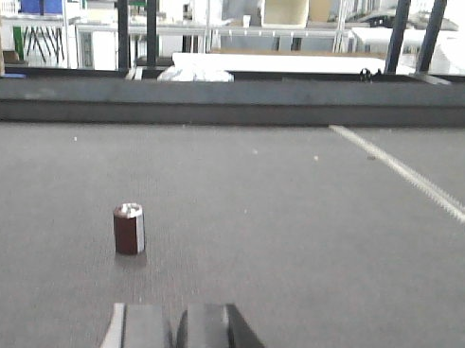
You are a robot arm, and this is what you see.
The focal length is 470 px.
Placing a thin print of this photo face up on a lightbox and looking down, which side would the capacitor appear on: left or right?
Left.
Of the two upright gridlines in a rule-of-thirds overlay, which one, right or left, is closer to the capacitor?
Left.
